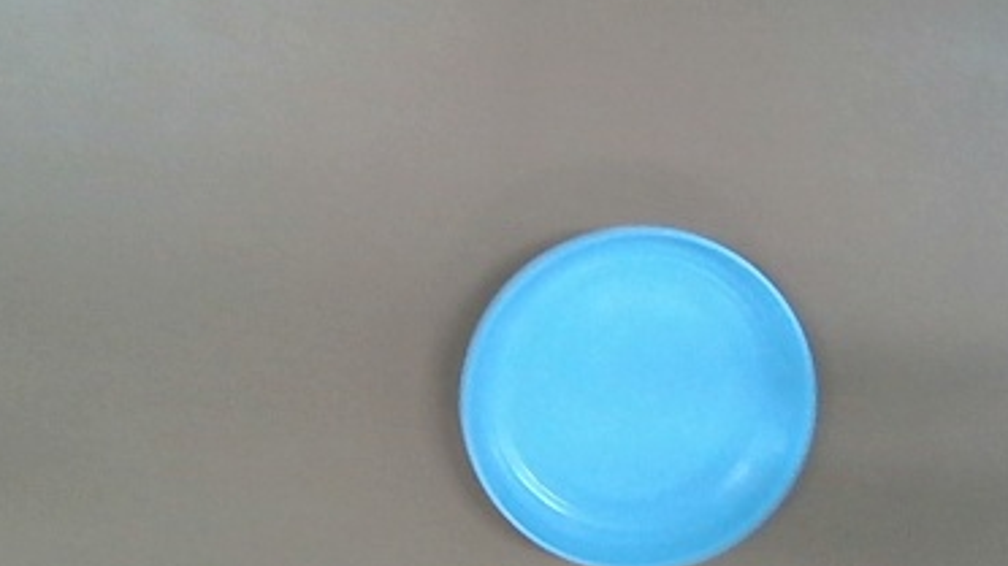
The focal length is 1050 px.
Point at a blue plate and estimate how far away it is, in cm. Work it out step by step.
Position in the image: (638, 383)
Edge pixels: (462, 399), (814, 399)
Size in pixels = 814 - 462 = 352 px
Actual size ≈ 19.7 cm
Distance = focal length · actual size / size in pixels = 1050 · 19.7 / 352 = 58.8 cm
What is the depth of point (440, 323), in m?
0.595
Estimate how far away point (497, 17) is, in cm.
57.4
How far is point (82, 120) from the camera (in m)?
0.571
